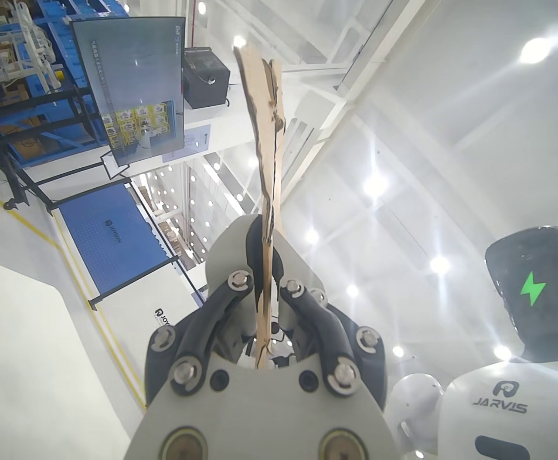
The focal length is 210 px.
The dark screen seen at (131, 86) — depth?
About 66.8 inches from the camera.

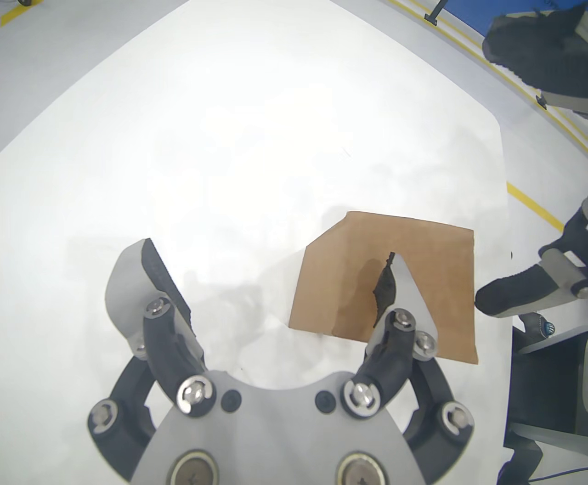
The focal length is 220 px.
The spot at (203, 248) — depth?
About 7.7 inches from the camera.

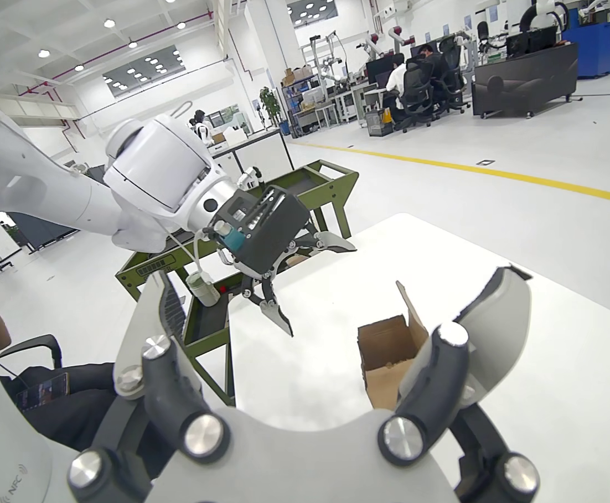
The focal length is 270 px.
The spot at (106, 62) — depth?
About 218.7 inches from the camera.

